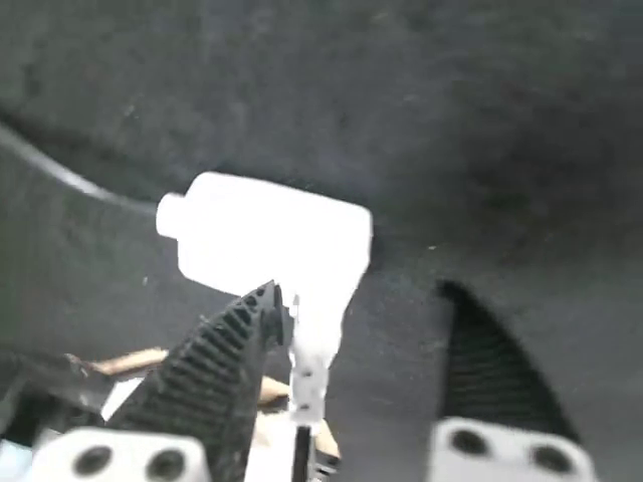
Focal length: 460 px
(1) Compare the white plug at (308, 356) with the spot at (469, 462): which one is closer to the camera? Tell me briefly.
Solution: The spot at (469, 462) sits closer.
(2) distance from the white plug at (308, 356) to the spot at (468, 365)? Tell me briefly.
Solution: My estimate is 4.0 centimetres.
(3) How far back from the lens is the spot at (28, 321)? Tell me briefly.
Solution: Approximately 20.0 centimetres.
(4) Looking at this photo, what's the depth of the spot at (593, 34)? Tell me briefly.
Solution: 8.8 centimetres, roughly.
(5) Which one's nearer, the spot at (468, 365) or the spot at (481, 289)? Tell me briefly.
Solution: The spot at (468, 365), it seems.
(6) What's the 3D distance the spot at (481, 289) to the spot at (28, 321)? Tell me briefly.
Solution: The distance is about 18.7 centimetres.
